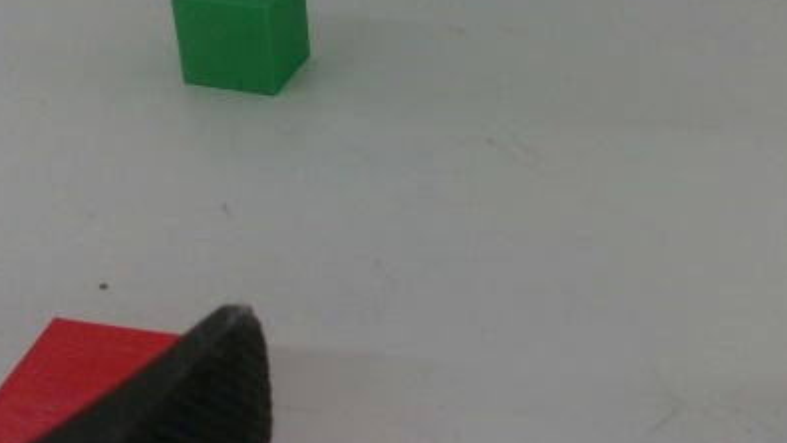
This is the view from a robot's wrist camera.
- side-to-side offset of the green cube near column 239, row 4 from fingertips
- 140 millimeters to the left
- Would moving the gripper 200 millimeters in its pointing direction leave it still before the green cube near column 239, row 4? True or false?
- true
